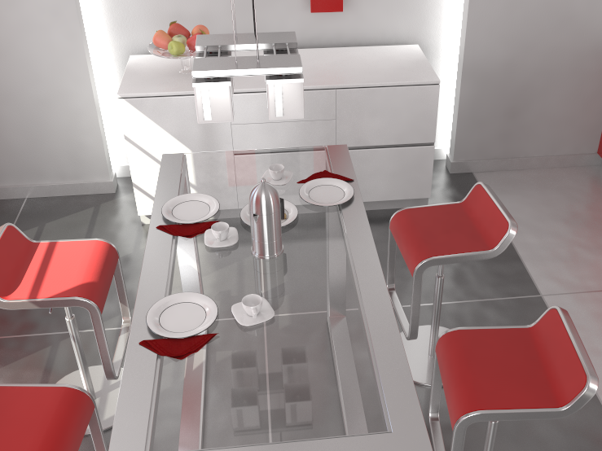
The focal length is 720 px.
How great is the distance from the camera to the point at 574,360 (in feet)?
7.40

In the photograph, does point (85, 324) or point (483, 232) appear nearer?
point (483, 232)

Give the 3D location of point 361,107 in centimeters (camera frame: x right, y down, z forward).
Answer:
(35, -68, 414)

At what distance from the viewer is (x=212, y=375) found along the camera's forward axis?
2.03m

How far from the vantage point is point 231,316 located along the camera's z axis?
2.24m

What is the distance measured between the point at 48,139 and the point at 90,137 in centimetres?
25

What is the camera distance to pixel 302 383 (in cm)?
199

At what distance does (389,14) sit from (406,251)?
211cm

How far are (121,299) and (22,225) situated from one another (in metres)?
1.63

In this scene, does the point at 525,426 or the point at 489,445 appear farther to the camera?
the point at 525,426

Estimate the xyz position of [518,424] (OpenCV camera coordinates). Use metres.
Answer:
(0.95, 0.87, 3.10)

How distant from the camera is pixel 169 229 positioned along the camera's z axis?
264cm

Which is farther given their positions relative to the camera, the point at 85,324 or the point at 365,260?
the point at 85,324

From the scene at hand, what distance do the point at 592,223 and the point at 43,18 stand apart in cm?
348

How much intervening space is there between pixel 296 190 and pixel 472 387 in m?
1.04

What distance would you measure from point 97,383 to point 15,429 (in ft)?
3.83

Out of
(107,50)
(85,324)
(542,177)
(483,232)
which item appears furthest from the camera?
(542,177)

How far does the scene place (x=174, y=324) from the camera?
221cm

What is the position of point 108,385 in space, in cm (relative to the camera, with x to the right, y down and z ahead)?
(-88, 73, 338)

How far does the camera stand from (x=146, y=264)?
248 centimetres

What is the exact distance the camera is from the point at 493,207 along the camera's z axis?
3028 mm

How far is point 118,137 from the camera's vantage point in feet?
16.0

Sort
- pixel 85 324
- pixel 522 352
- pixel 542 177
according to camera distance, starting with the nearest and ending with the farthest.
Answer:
pixel 522 352 → pixel 85 324 → pixel 542 177
